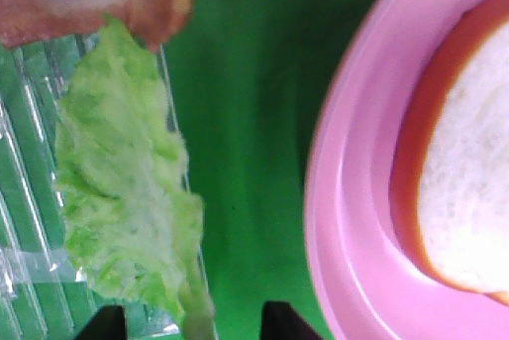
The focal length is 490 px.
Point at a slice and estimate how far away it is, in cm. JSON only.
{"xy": [451, 167], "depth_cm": 15.1}
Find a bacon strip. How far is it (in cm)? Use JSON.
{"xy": [21, 18], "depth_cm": 15.6}
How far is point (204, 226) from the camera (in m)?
0.18
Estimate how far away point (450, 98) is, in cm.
14.6
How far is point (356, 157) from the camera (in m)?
0.17
